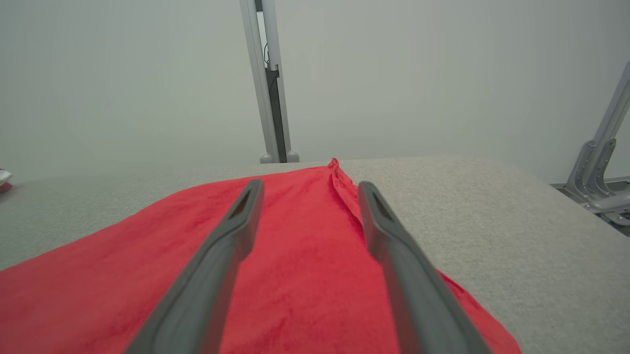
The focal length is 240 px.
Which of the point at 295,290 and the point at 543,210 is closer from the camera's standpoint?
the point at 295,290

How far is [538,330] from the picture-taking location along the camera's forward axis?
0.162 metres

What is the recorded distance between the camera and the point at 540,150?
763 mm

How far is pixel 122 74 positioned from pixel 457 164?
866 millimetres

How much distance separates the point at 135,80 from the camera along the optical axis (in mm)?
666

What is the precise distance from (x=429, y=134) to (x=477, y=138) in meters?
0.152

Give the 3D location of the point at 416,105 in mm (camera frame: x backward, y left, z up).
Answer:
(-703, -292, 261)

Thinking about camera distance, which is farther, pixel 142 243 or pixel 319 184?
pixel 319 184

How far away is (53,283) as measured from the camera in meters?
0.195

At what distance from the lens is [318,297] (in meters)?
0.187

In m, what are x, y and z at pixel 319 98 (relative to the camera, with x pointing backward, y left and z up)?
(-0.698, -0.011, 0.280)

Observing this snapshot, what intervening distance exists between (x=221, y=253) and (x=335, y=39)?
0.698m

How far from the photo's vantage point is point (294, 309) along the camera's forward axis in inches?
7.11

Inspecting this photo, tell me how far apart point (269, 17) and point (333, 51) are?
0.181m

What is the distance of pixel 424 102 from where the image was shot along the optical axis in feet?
2.290

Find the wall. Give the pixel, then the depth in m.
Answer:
(147,73), 0.658 m

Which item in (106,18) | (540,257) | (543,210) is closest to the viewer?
(540,257)

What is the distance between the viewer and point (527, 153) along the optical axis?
0.769 m
